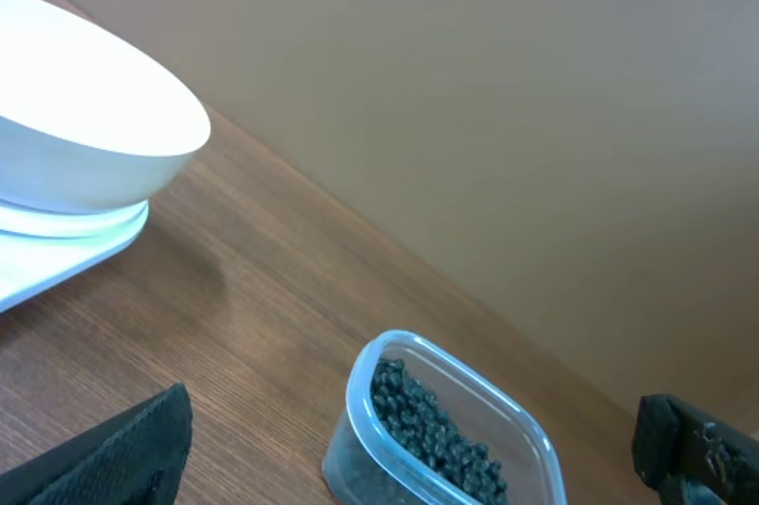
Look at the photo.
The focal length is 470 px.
In a 1x2 grid whose cells are indexed by increasing x, which cell contains the white bowl at <61, 113>, column 1 or column 0? -> column 0
Suppose the white scale at <3, 279> gets flicked horizontally so it crosses the whole picture before leaving. Does it go right or left? -> right
